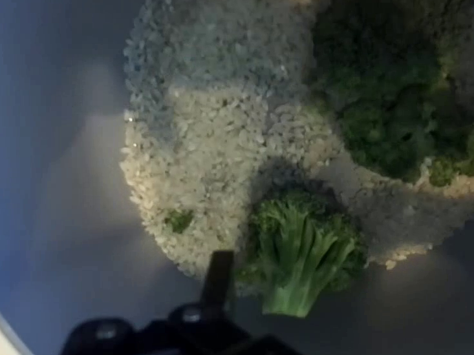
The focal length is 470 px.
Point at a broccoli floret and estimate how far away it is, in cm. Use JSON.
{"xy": [298, 260], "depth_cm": 21.8}
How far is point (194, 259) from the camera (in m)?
0.244
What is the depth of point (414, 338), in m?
0.211
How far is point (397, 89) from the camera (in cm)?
19.5
